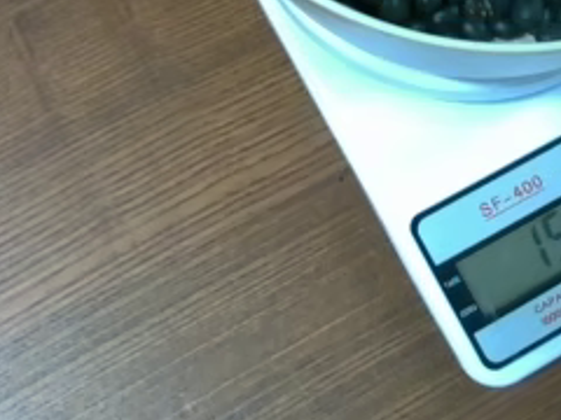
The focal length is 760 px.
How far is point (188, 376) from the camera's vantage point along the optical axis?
26.3cm

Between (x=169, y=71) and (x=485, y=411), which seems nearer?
(x=485, y=411)

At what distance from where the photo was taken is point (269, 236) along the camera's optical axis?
267 millimetres

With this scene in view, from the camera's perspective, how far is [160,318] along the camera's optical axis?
0.268 meters

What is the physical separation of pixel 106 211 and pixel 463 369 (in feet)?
0.434

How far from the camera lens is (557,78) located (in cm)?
22.7

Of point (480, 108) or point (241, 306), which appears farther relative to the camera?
point (241, 306)

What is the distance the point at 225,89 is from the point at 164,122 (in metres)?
0.023

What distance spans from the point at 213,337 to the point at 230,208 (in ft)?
0.143

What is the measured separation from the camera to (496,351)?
0.232 meters

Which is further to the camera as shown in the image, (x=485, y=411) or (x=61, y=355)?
(x=61, y=355)

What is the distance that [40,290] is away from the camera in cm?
27.5

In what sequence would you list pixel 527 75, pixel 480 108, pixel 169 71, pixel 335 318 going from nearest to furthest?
pixel 527 75, pixel 480 108, pixel 335 318, pixel 169 71

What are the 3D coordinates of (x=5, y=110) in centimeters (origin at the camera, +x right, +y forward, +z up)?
(-9.1, 28.7, 3.4)

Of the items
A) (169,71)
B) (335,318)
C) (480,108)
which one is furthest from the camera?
(169,71)

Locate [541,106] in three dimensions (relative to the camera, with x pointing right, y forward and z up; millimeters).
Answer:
(84, 235, 34)

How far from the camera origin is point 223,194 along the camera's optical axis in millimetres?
271

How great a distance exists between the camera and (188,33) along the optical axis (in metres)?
0.282

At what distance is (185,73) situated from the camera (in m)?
0.280

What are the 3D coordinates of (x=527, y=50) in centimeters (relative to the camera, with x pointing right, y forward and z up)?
(5.3, 15.7, 3.5)

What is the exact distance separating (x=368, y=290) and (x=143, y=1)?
5.12 inches

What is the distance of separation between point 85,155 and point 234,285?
6.8 cm

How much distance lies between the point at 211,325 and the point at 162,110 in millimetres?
76
